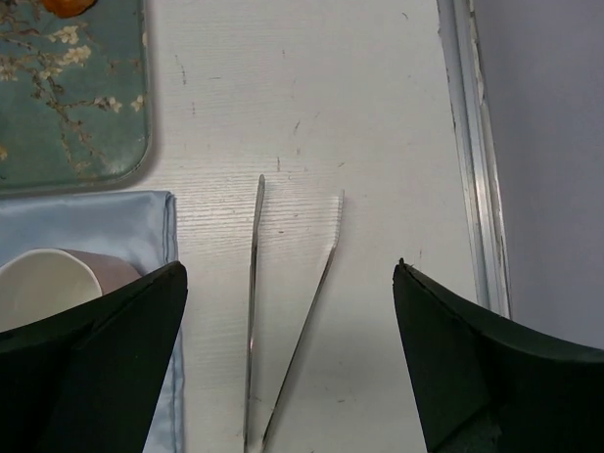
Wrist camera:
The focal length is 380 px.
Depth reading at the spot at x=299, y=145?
About 391 millimeters.

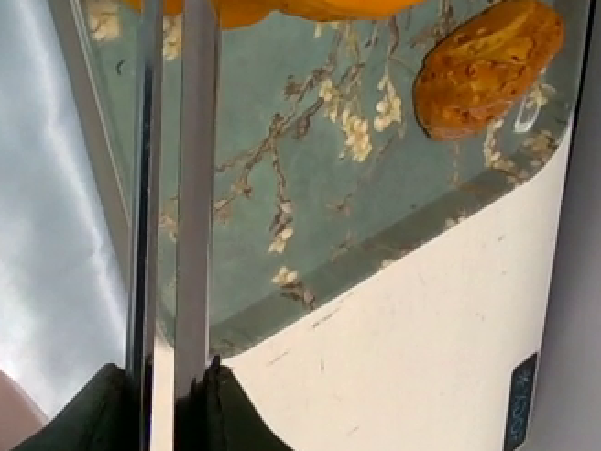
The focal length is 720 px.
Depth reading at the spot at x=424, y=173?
About 422 millimeters.

